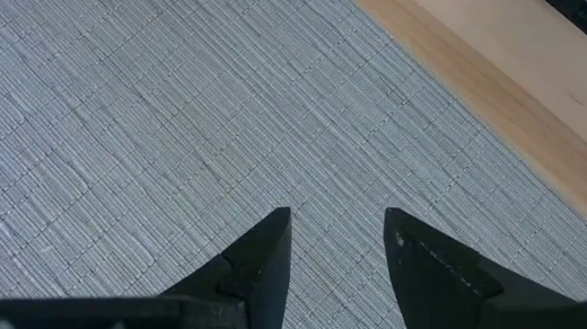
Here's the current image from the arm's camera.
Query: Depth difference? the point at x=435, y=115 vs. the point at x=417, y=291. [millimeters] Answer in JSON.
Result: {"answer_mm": 139}
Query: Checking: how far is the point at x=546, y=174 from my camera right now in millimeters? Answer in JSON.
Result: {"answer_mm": 217}
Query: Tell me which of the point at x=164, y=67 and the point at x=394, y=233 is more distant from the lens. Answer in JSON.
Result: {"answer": "point at x=164, y=67"}
